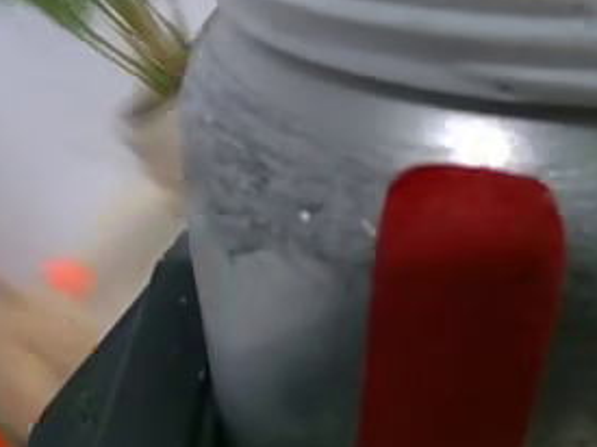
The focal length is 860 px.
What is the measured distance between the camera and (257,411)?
6.1 cm

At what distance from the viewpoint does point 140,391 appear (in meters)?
0.065

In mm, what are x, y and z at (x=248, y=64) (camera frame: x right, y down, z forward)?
(-3, -11, 58)

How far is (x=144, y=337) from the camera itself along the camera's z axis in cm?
6.9

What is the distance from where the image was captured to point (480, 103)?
0.173ft

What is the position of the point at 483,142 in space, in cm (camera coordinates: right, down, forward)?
(1.2, -0.5, 5.3)

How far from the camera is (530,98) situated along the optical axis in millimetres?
52

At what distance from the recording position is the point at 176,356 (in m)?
0.068

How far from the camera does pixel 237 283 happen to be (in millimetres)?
60

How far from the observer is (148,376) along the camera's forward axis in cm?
6.6

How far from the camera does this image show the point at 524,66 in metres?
0.051

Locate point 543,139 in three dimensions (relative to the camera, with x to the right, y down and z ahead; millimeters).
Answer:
(15, -5, 52)
